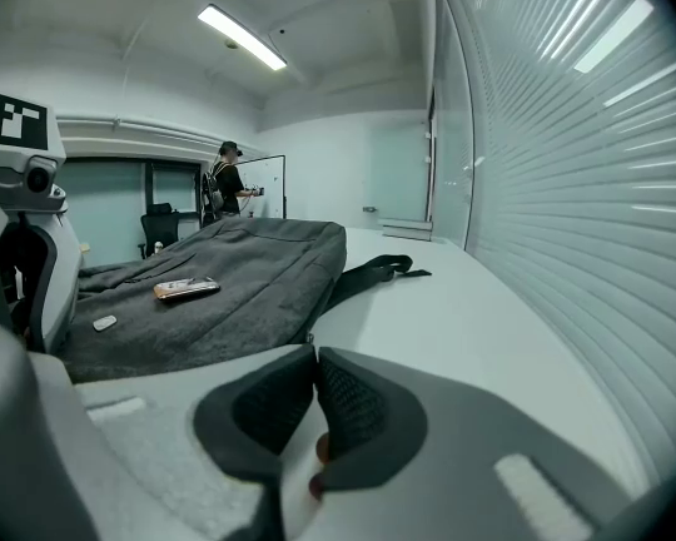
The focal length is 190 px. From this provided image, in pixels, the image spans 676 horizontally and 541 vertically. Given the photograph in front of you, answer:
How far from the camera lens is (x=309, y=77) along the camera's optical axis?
234.5cm

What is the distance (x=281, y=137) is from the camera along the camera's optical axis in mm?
2998

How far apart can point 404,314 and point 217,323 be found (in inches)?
8.38

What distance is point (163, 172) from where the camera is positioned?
2060mm

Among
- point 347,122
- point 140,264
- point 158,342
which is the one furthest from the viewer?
point 347,122

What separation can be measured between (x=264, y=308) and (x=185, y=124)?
11.672ft

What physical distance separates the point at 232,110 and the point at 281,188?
2098 mm

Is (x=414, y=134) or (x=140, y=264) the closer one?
(x=140, y=264)

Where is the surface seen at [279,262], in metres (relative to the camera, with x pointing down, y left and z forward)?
(-0.011, 0.079, 0.251)

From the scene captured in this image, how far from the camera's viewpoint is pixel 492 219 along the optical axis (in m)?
0.469

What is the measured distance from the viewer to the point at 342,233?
0.308 m

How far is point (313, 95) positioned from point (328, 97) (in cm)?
31.9

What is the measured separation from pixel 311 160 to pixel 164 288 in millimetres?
3402

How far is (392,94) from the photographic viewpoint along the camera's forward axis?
2211mm

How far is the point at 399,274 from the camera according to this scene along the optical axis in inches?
14.87

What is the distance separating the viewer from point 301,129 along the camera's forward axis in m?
2.843

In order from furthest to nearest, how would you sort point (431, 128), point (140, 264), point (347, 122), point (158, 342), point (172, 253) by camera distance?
point (347, 122)
point (431, 128)
point (172, 253)
point (140, 264)
point (158, 342)

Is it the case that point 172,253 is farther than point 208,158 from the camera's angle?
No

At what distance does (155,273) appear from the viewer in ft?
0.680

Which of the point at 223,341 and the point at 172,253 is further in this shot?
the point at 172,253

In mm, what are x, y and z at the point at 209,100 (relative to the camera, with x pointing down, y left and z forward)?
(-2820, 2093, 2005)

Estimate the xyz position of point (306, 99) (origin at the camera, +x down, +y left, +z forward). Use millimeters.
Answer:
(-3111, 515, 2638)

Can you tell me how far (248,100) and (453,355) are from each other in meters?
4.700
